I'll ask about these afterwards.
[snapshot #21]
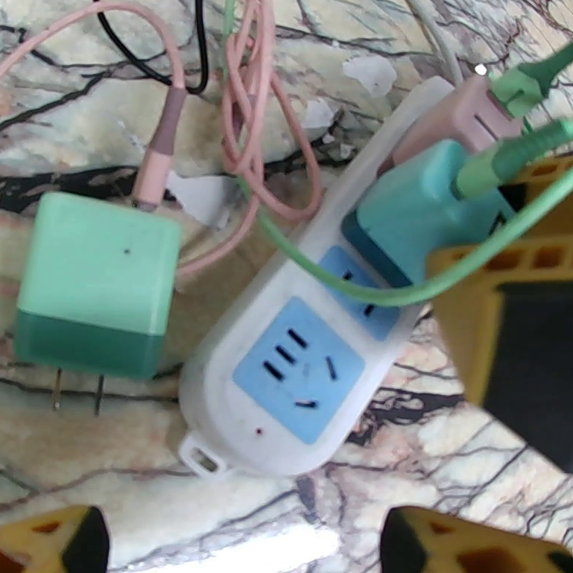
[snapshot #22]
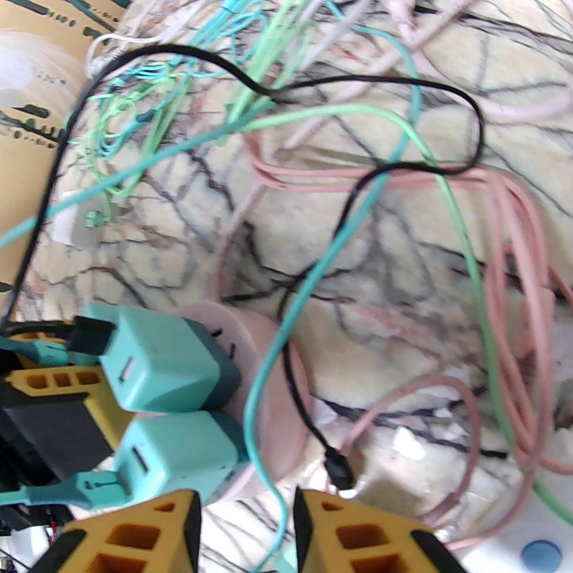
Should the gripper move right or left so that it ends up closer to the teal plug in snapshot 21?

right

